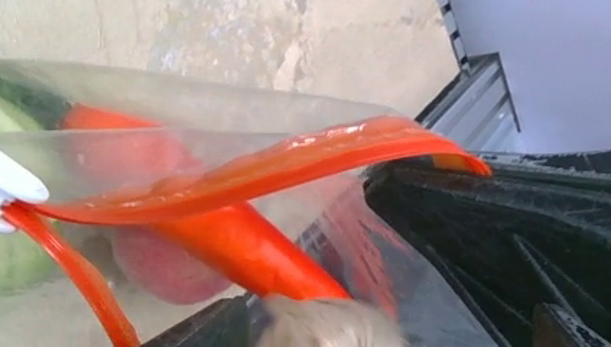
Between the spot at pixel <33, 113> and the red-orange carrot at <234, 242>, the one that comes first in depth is the red-orange carrot at <234, 242>.
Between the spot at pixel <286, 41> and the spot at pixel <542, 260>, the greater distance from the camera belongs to the spot at pixel <286, 41>.
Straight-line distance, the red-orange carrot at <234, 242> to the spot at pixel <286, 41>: 12.5 in.
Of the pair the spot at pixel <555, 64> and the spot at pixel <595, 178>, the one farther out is the spot at pixel <555, 64>.
